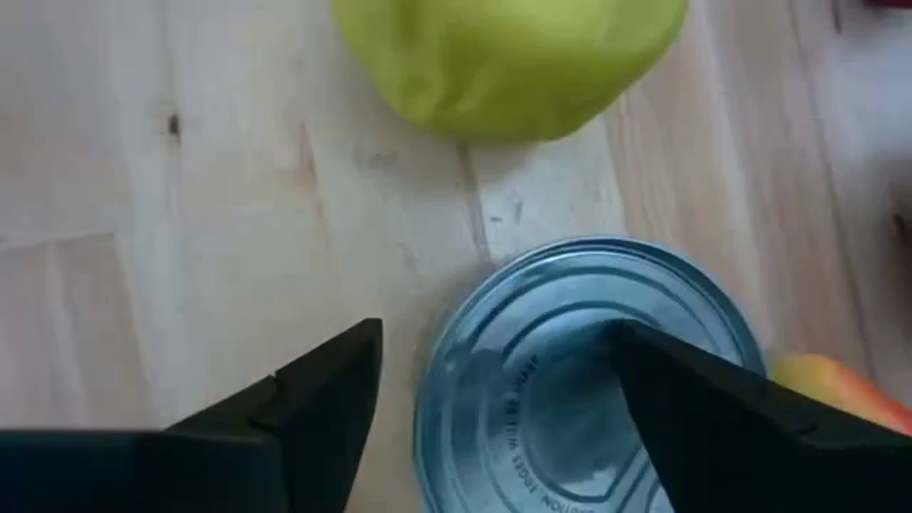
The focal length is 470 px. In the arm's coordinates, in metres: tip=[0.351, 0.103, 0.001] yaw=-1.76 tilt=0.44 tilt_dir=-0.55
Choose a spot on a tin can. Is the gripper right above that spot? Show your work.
Tin can: pixel (592, 374)
Going straight down, the gripper lands at: (502, 337)
Offset right in the image ≈ 0.020 m
Offset up in the image ≈ -0.008 m
Image right, in the arm's axes = (cos(yaw), sin(yaw)) = (cos(-1.76), sin(-1.76)) = (-0.188, -0.982)
Image up, in the arm's axes = (-sin(yaw), cos(yaw)) = (0.982, -0.188)
Move = offset right × image right + offset up × image up = 0.020 × (-0.188, -0.982) + (-0.008) × (0.982, -0.188) = (-0.012, -0.018) m
Target = tip + move = (0.351, 0.103) + (-0.012, -0.018) = (0.339, 0.085) m
Distance to move = √((-0.012)² + (-0.018)²) = 0.022 m
Lined up (within 0.02 m)? 0.022 ≥ 0.02, so no
